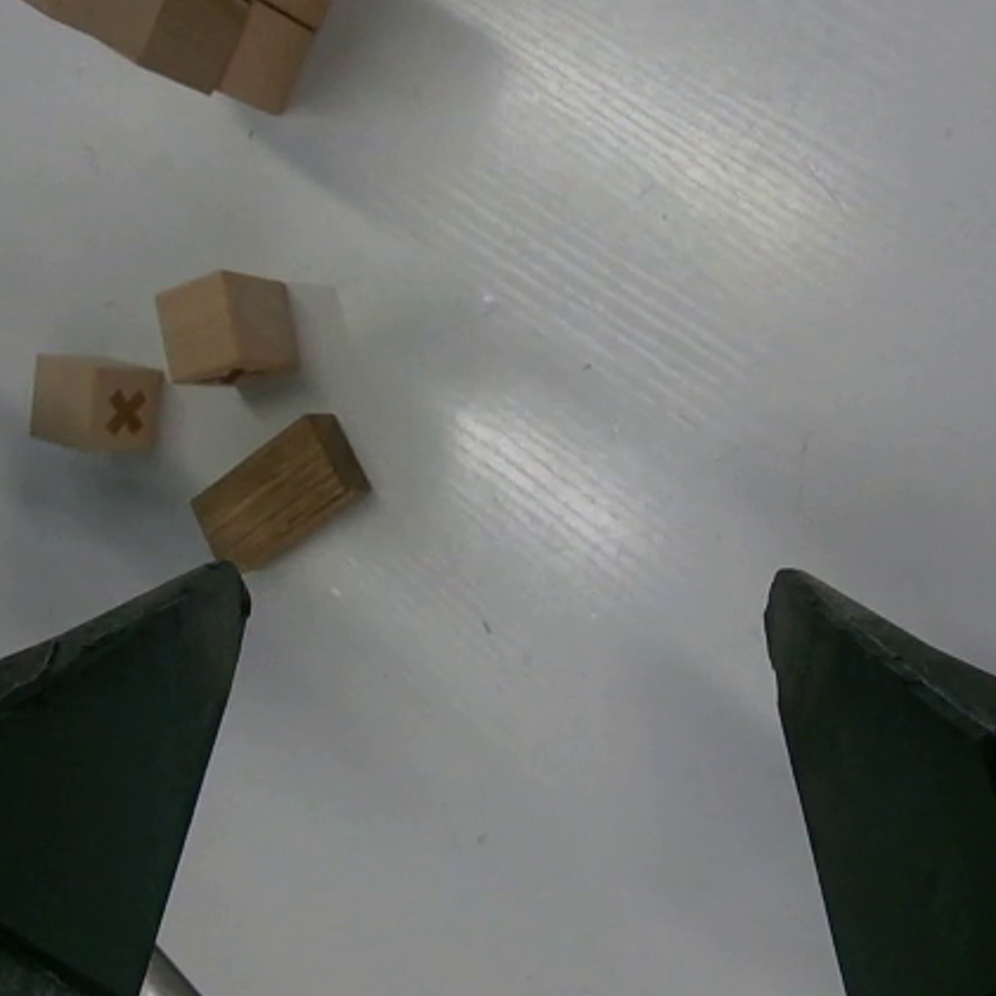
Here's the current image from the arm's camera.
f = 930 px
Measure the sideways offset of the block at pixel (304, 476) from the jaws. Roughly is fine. 7 cm to the left.
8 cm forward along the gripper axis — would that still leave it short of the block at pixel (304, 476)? Yes.
